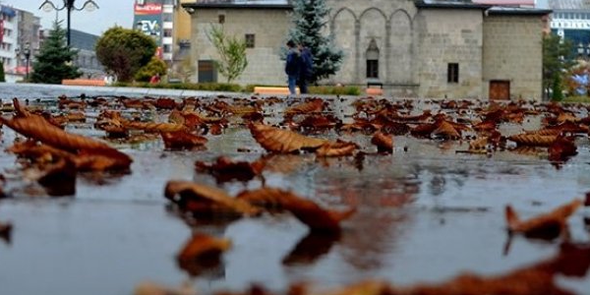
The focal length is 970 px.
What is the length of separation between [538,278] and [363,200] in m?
0.90

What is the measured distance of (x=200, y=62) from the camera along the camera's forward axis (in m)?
57.9

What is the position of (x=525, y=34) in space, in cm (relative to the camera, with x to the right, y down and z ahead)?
(1387, -675, 5761)

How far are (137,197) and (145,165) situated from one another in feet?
2.35

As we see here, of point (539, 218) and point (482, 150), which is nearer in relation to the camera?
point (539, 218)

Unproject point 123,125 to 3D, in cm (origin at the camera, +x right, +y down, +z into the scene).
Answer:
(-73, -10, 420)

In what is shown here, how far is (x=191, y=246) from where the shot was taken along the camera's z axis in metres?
1.24

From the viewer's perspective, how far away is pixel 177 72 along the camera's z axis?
67998 millimetres

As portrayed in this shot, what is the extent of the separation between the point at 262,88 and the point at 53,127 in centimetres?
4178

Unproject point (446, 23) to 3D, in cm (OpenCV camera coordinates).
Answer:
(876, -716, 5548)

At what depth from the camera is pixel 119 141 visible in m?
3.58

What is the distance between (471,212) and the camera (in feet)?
5.66

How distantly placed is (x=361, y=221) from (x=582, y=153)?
6.79 ft

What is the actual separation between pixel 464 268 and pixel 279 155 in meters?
1.90

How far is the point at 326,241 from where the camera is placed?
4.53 ft

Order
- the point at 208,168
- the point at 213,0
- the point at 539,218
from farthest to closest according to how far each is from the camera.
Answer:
1. the point at 213,0
2. the point at 208,168
3. the point at 539,218

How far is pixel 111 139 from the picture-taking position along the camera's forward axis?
368 cm

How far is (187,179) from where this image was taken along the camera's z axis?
2.19m

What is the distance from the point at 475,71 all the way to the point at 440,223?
55600 mm

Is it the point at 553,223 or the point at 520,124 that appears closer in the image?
the point at 553,223

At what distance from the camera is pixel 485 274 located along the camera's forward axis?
114cm

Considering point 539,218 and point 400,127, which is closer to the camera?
point 539,218

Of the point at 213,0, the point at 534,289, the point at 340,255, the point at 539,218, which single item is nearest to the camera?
the point at 534,289
